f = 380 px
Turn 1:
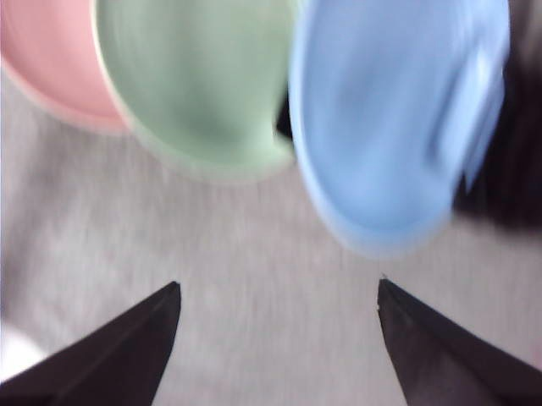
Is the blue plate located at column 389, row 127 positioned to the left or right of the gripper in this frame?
Right
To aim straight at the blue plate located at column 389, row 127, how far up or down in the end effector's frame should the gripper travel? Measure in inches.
1.1 inches up
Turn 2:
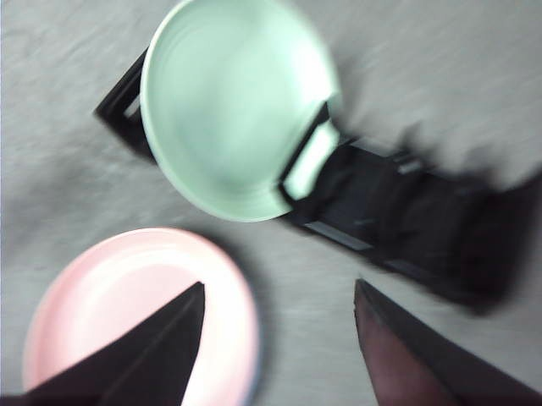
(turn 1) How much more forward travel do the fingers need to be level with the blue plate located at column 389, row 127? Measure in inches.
5.6 inches
